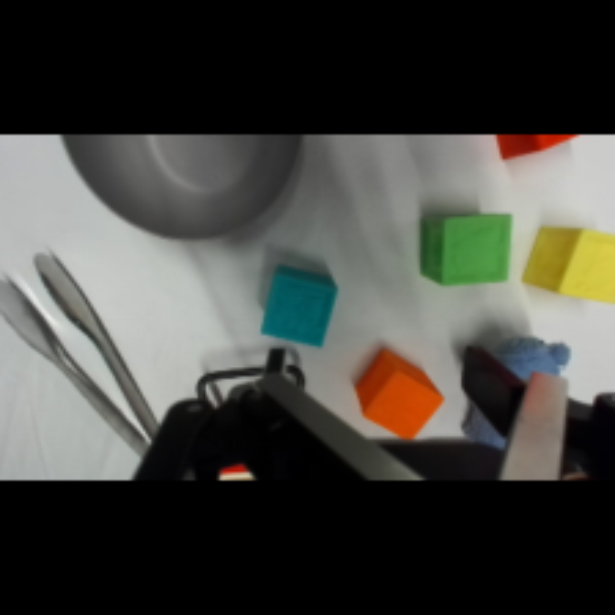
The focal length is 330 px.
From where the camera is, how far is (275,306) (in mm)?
284

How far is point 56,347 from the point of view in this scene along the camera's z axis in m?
0.330

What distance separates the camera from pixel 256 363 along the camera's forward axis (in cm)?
35.3

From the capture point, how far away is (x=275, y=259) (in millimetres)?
325

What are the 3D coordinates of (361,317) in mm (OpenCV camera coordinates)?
(54, 6, 342)

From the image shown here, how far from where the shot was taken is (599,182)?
31.2 cm

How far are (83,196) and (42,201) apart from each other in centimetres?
3.8

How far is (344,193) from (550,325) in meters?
0.256

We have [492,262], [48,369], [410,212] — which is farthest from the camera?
[48,369]

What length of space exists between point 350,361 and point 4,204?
0.361m

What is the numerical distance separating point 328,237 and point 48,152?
26.1 centimetres

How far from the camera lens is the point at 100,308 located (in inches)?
13.13

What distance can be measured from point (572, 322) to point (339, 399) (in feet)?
0.847

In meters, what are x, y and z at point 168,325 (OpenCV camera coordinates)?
(-0.143, 0.014, 0.340)

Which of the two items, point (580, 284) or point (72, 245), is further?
point (72, 245)

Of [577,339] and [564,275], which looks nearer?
[564,275]

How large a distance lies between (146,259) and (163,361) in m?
0.107

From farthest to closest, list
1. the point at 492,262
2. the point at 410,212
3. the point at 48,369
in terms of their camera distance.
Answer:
the point at 48,369 > the point at 410,212 > the point at 492,262

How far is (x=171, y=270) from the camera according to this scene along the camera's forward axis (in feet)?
1.068

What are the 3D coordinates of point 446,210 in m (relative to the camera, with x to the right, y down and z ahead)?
(0.131, -0.097, 0.316)

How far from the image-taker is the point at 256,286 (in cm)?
33.2

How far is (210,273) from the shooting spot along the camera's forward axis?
0.327m

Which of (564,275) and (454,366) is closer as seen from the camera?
(564,275)
